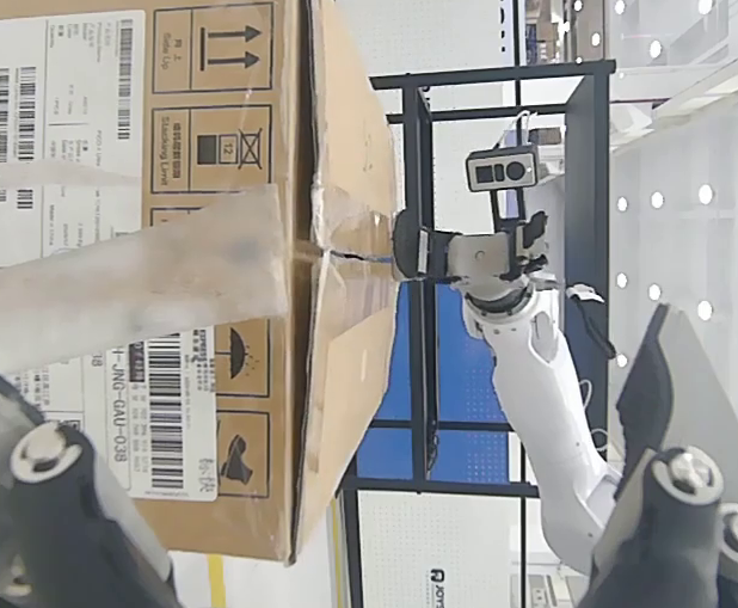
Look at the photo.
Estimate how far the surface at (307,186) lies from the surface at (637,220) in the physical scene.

622.4 centimeters

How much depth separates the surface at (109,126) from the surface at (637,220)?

552.2 centimeters

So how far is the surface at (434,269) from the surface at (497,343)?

15.2 centimeters

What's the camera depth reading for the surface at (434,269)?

50.4 centimeters

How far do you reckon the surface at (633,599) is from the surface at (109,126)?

22.8 centimeters

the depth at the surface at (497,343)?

61.0 centimeters

